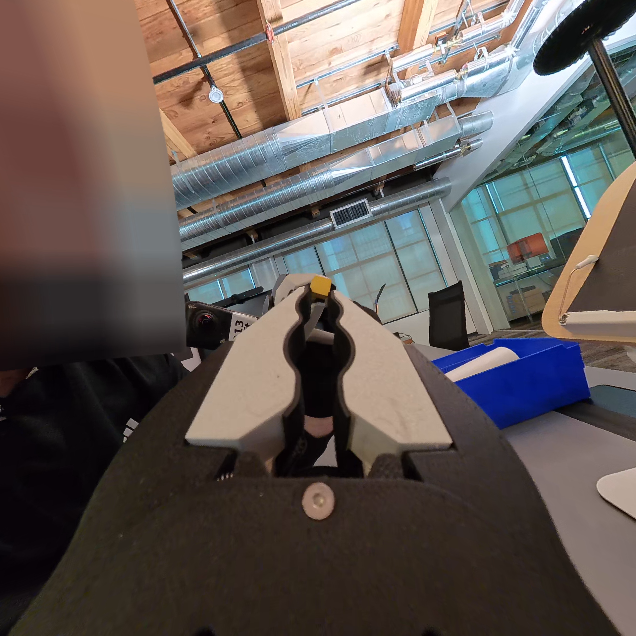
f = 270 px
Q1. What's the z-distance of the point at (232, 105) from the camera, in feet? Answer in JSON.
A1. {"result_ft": 9.0}

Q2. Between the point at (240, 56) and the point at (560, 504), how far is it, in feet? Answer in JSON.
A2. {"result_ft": 11.0}

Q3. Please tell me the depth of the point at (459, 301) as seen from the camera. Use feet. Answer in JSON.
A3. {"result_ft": 5.2}

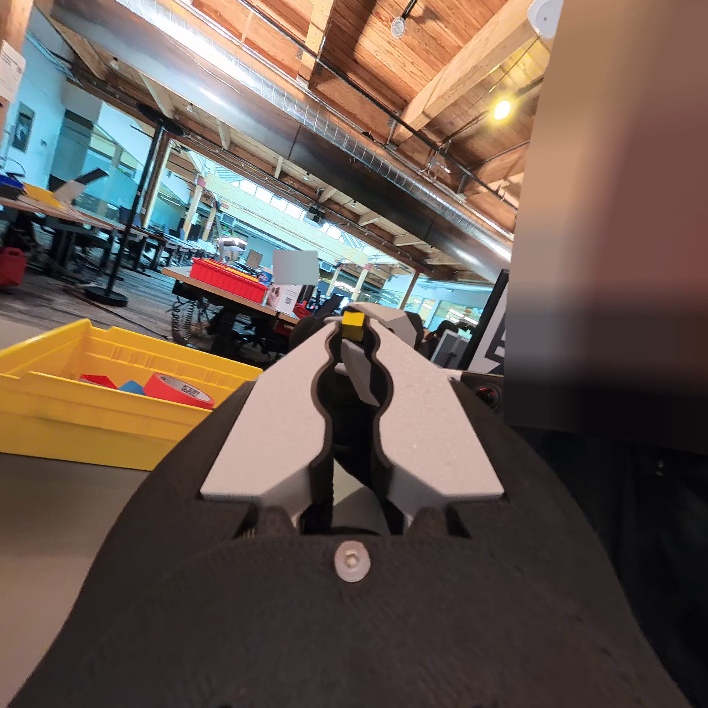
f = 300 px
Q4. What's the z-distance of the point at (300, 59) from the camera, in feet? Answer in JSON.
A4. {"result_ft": 10.9}

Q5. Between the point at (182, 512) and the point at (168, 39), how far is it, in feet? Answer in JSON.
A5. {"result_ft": 16.3}

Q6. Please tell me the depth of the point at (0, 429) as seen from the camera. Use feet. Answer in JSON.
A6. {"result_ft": 1.0}

